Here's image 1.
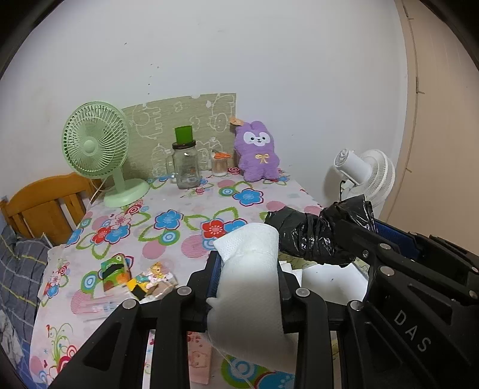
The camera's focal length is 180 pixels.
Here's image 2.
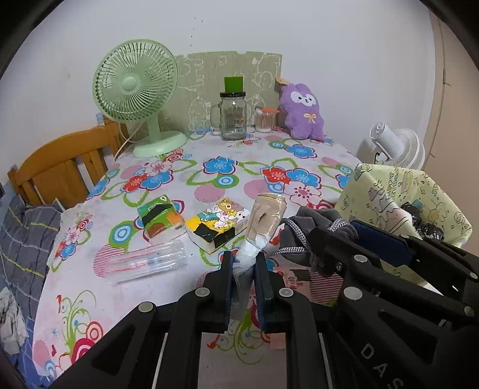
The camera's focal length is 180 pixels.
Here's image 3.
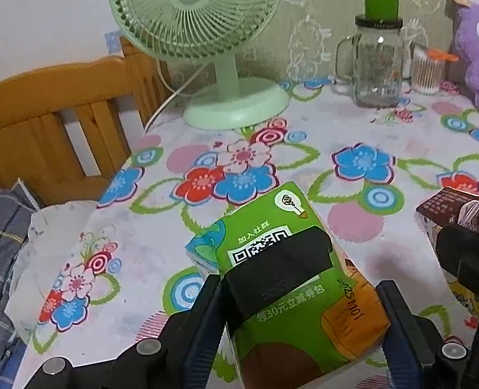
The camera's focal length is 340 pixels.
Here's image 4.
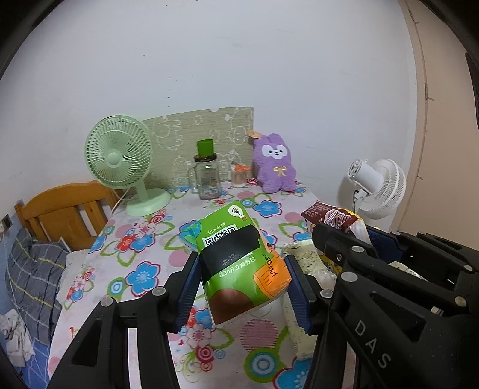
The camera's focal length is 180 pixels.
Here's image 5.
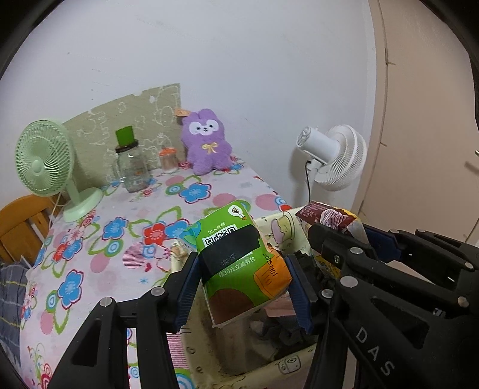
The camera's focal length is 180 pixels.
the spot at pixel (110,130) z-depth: 45 centimetres
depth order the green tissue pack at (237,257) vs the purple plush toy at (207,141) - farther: the purple plush toy
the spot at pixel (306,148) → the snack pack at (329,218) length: 58 centimetres
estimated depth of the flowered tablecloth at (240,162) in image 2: 39 centimetres
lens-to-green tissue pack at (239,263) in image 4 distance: 10 centimetres
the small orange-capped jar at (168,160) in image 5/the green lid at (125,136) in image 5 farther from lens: the small orange-capped jar
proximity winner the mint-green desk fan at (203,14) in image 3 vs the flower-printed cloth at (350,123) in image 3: the mint-green desk fan
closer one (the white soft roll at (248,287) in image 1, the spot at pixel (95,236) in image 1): the white soft roll at (248,287) in image 1
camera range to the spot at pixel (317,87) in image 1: 58 centimetres
